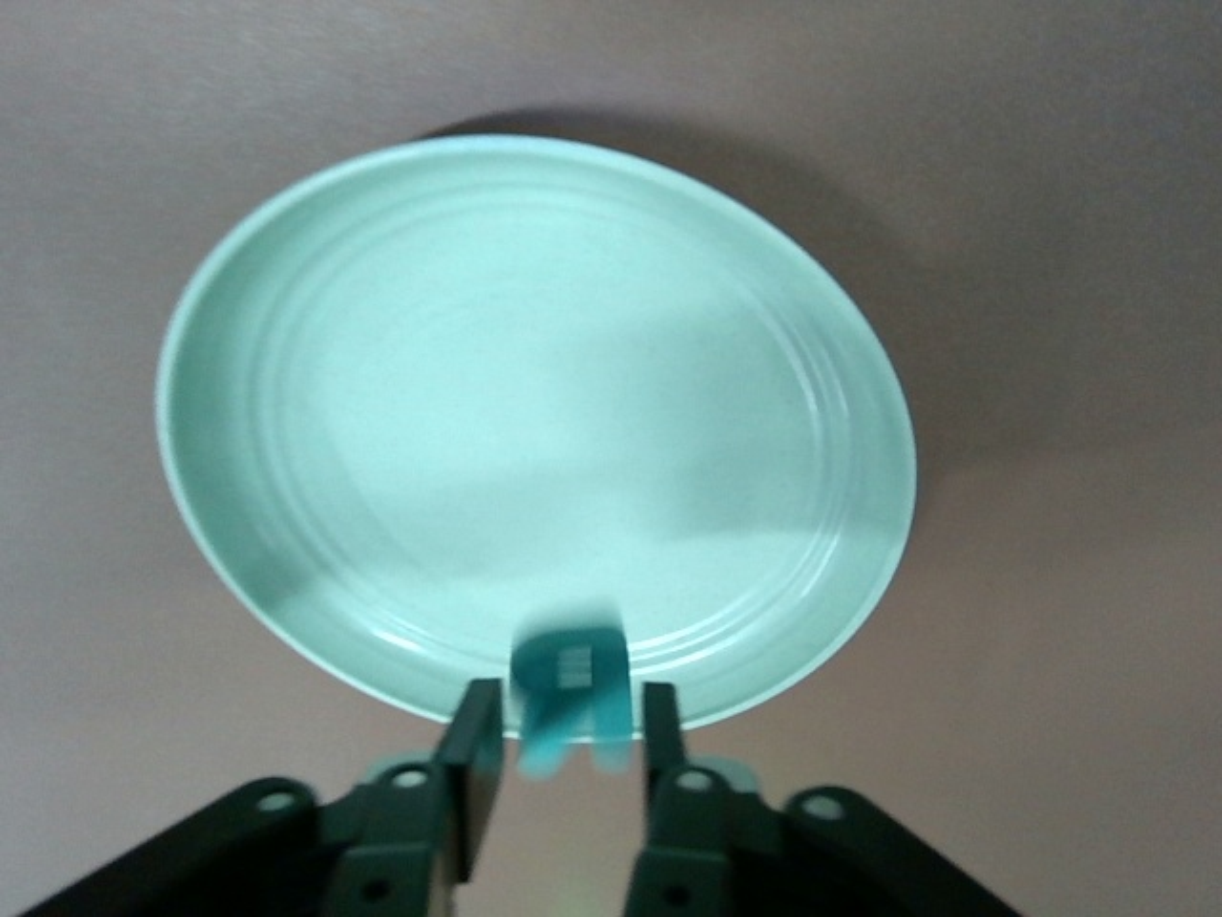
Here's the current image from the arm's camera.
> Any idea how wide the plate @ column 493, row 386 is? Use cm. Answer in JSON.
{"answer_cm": 18.7}
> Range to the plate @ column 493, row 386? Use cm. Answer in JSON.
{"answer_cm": 20.3}
